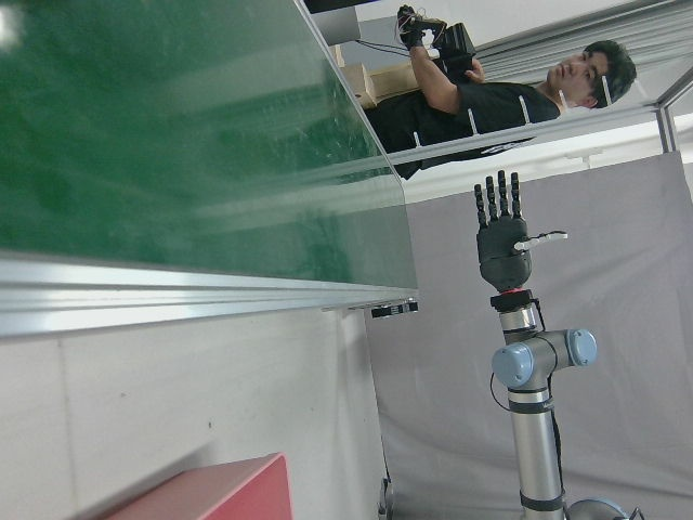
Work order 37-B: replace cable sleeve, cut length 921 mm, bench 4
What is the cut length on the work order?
921 mm

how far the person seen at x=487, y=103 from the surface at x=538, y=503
Approx. 1183 millimetres.

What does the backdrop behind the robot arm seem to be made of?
It seems to be made of grey fabric.

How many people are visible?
One person

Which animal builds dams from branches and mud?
The beaver

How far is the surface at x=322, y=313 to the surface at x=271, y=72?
Approx. 783 millimetres.

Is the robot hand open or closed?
The robot hand is open, with its fingers extended.

